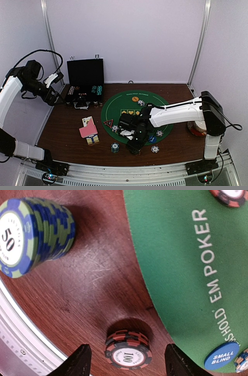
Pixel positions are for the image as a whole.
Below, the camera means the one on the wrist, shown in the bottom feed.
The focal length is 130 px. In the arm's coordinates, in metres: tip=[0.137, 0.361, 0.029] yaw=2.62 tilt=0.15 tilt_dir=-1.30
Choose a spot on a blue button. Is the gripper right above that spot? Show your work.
Blue button: at (222, 355)
Going straight down, the gripper lands at: (128, 350)
Error right in the image ≈ 0.107 m
Error up in the image ≈ -0.035 m
Image right, in the arm's axes = (cos(yaw), sin(yaw)) = (cos(2.62), sin(2.62)) = (-0.867, 0.498)
Image up, in the arm's axes = (-sin(yaw), cos(yaw)) = (-0.498, -0.867)
Move = error right × image right + error up × image up = 0.107 × (-0.867, 0.498) + (-0.035) × (-0.498, -0.867) = (-0.075, 0.084) m
Target = tip + move = (0.137, 0.361) + (-0.075, 0.084) = (0.062, 0.445) m
Distance to move = √((-0.075)² + 0.084²) = 0.113 m
Lined up (within 0.02 m)? 0.113 ≥ 0.02, so no
